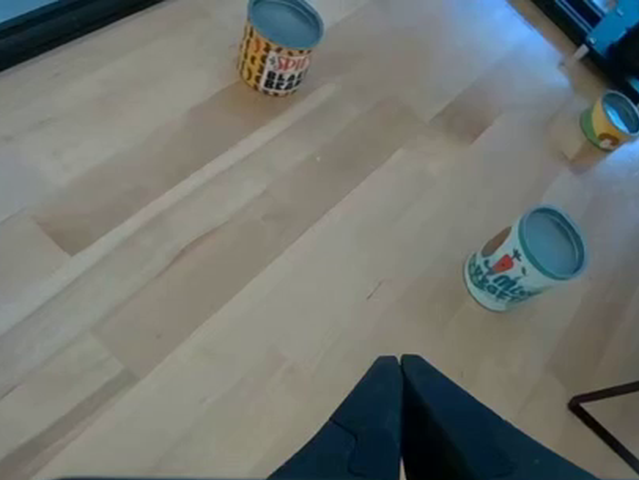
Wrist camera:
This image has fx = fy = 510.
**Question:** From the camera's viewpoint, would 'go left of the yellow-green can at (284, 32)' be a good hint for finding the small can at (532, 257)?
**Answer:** No

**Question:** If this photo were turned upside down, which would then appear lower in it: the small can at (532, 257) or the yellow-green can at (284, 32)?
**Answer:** The yellow-green can

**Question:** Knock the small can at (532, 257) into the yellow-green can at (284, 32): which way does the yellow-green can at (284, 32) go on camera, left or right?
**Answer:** Left

